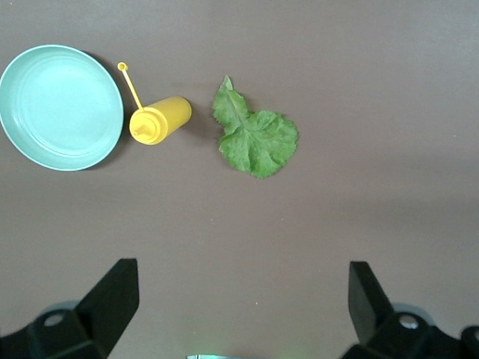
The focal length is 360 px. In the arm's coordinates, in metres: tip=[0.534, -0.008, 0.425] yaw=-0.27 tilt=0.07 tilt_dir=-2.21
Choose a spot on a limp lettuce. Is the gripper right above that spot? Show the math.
Limp lettuce: pixel (255, 134)
Spot straight below the gripper: (267, 130)
Offset right in the picture ≈ -0.019 m
Offset up in the picture ≈ -0.007 m
Picture right, in the arm's axes = (cos(yaw), sin(yaw)) = (cos(-0.27), sin(-0.27)) = (0.964, -0.267)
Picture up, in the arm's axes = (-sin(yaw), cos(yaw)) = (0.267, 0.964)
Move = offset right * picture right + offset up * picture up = -0.019 * (0.964, -0.267) + (-0.007) * (0.267, 0.964) = (-0.020, -0.002) m
Goal = tip + move = (0.534, -0.008) + (-0.020, -0.002) = (0.514, -0.010) m
Distance to move = sqrt((-0.020)^2 + (-0.002)^2) = 0.02010 m
Lined up (within 0.02 m)? 0.02010 >= 0.02, so no
